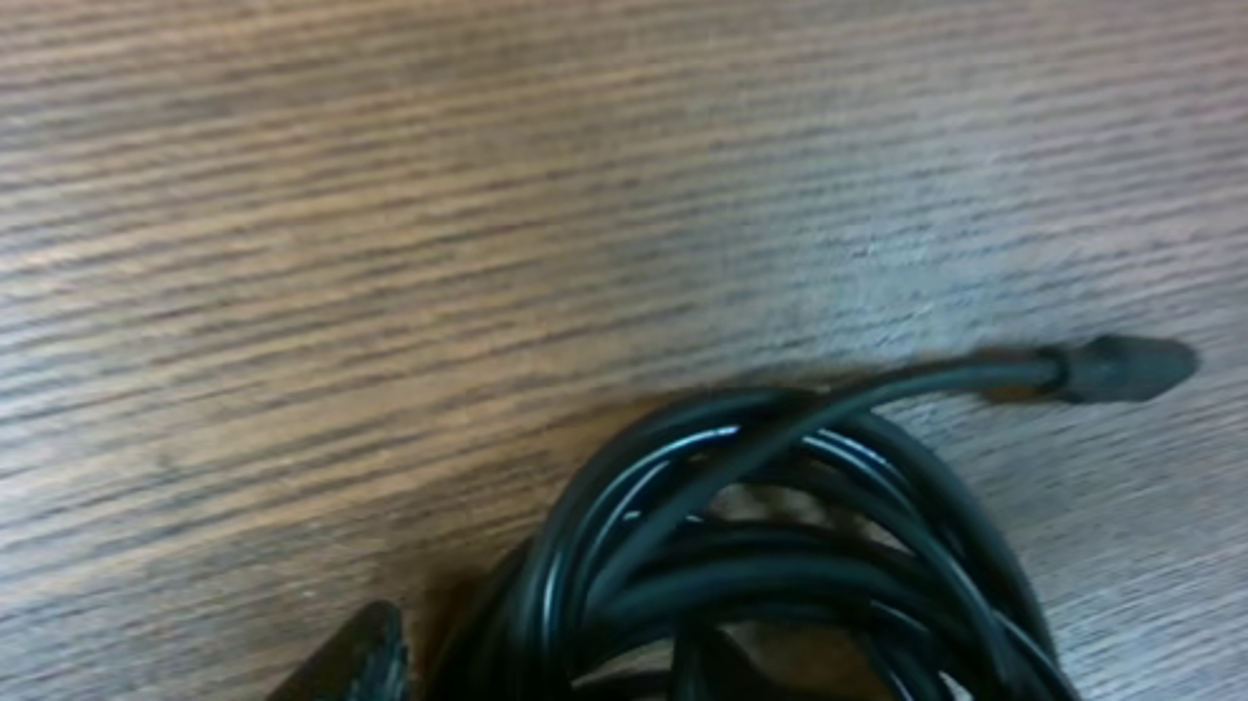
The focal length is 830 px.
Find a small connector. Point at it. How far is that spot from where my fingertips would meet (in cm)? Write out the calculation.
Where the fingertips would meet: pixel (540, 650), depth ~ 9.5 cm
Small connector: pixel (1122, 368), depth ~ 13.6 cm
Ahead = object depth - fingertip depth = 13.6 - 9.5 = 4.1 cm
Right of the fingertips ~ 9.7 cm
Down from the fingertips ~ -3.2 cm
Total distance = sqrt(ahead**2 + right**2 + down**2) = sqrt(4.1**2 + 9.7**2 + (-3.2)**2) = 11.0 cm
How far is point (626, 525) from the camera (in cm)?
10.7
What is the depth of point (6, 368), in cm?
9.6
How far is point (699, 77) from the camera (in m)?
0.12
